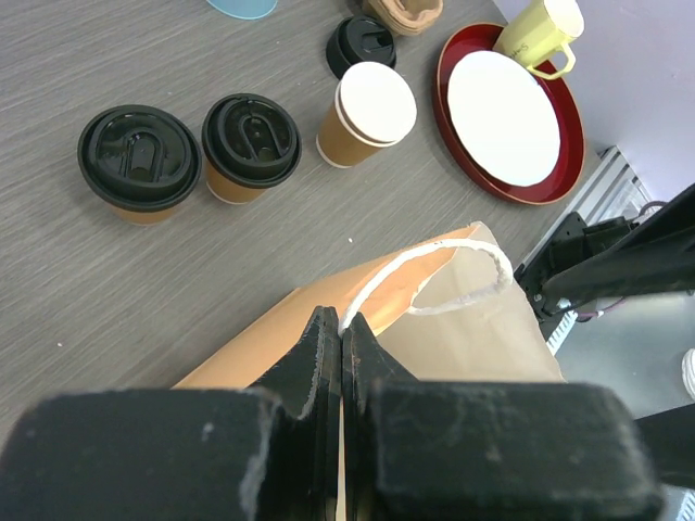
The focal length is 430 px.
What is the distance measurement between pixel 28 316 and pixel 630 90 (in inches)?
35.51

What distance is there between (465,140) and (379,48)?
163mm

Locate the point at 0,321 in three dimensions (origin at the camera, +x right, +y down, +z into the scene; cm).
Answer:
(-28.9, 4.9, 35.0)

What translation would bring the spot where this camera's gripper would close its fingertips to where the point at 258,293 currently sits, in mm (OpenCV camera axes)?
(-91, 14, 299)

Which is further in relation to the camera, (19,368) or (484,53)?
(484,53)

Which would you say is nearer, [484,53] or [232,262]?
[232,262]

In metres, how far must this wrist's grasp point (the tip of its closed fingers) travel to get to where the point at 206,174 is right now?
0.311

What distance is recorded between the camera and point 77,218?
0.390 meters

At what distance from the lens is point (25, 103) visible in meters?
0.391

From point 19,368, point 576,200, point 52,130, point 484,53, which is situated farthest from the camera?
point 576,200

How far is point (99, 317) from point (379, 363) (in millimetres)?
371

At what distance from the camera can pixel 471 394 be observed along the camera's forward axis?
0.034 metres

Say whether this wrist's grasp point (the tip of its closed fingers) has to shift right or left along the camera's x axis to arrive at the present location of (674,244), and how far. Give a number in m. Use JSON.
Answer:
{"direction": "right", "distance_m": 0.110}

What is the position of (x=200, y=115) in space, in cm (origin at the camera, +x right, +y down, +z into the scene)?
(-16.1, -16.0, 46.1)

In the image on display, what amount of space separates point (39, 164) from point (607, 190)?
2.731 ft

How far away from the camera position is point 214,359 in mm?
386

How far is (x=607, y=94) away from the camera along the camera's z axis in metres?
0.746

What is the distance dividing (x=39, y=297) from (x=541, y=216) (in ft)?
2.131

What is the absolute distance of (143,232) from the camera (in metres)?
0.412

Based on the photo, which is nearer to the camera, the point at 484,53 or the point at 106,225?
the point at 106,225

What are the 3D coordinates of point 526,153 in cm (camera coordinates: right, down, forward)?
(26.3, -16.2, 62.8)

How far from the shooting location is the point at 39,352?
14.06 inches

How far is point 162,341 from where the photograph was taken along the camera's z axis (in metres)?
0.400

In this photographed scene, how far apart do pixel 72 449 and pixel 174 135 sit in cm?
35.0

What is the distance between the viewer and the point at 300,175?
498mm

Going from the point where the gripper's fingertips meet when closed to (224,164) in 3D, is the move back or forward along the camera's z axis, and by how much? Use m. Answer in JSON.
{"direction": "forward", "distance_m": 0.212}

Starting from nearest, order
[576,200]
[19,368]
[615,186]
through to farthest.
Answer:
[19,368] → [576,200] → [615,186]
